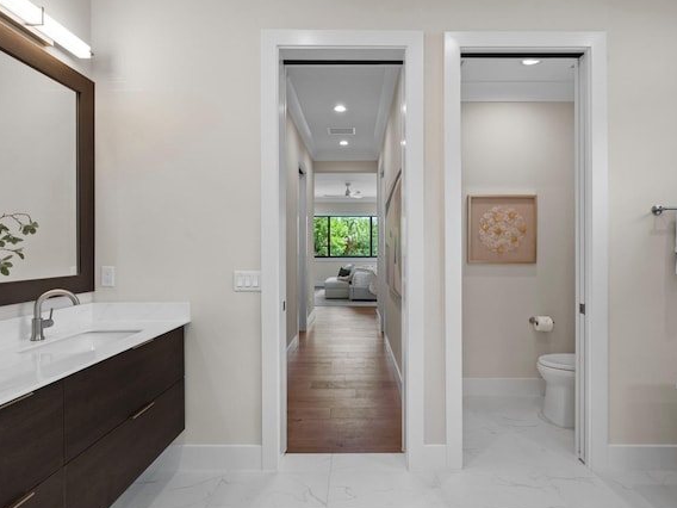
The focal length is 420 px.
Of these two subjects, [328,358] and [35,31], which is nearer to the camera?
[35,31]

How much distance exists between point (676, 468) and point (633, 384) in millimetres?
486

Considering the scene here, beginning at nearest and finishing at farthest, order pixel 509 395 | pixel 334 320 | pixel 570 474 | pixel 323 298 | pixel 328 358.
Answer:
pixel 570 474
pixel 509 395
pixel 328 358
pixel 334 320
pixel 323 298

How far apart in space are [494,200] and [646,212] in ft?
4.13

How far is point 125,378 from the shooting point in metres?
1.74

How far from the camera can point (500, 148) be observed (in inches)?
133

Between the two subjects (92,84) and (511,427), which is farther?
(511,427)

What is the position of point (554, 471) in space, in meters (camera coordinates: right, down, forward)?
(1.14, 1.14, 2.18)

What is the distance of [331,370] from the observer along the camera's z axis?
415 cm

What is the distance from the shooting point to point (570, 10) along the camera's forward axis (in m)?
2.18

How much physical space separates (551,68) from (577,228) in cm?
139

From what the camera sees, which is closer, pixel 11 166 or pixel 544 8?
pixel 11 166

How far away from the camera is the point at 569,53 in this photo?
87.9 inches

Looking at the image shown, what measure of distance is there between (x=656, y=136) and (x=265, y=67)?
82.4 inches

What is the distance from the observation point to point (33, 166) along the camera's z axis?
1.90 m

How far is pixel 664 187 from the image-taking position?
2180mm

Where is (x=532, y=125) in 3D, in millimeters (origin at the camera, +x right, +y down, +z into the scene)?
(1571, -1037, 3375)

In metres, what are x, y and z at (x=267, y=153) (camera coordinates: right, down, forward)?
(-0.37, -0.53, 2.25)

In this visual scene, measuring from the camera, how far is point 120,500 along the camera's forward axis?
6.69 feet

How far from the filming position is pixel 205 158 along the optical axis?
2.28 meters

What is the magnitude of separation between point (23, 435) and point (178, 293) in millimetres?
1118

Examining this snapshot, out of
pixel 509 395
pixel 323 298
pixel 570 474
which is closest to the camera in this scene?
pixel 570 474

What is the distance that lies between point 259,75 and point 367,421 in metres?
2.26
